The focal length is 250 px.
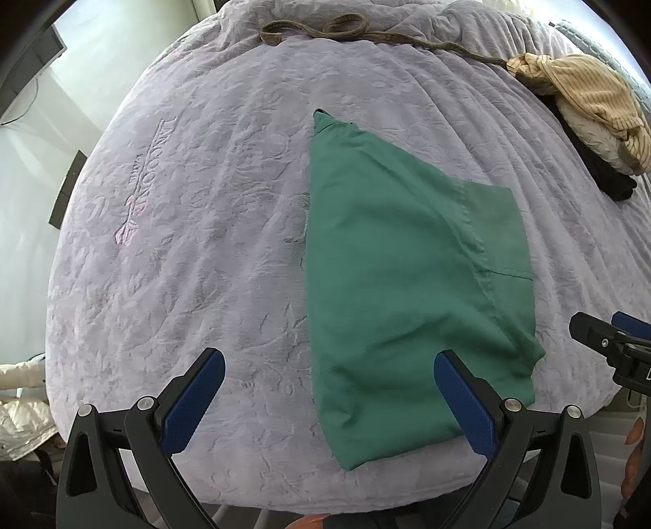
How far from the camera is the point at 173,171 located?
0.960ft

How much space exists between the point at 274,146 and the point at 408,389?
32.6 centimetres

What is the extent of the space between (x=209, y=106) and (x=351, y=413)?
0.491m

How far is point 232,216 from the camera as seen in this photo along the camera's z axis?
0.272 meters

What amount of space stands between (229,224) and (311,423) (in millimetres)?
228

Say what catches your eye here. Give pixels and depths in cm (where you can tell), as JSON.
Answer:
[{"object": "lilac bedspread", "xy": [195, 252], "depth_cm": 26.1}, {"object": "green garment", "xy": [390, 277], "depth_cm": 23.4}, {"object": "brown cord", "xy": [337, 30]}]

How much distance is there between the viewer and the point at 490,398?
0.214 feet

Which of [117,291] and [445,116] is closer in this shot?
[117,291]

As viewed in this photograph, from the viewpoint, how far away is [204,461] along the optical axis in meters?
0.190

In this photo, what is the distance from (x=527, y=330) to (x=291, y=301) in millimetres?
272

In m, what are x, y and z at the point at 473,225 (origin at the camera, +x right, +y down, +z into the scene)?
(0.183, -0.063, 0.268)

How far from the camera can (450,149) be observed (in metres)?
0.309

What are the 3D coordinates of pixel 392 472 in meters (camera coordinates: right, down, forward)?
(0.069, 0.200, 0.192)

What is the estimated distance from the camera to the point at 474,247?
0.254 m

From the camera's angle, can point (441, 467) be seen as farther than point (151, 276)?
No

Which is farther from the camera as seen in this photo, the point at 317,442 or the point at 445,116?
the point at 445,116

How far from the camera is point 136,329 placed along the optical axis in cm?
23.4

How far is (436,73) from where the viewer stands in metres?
0.367
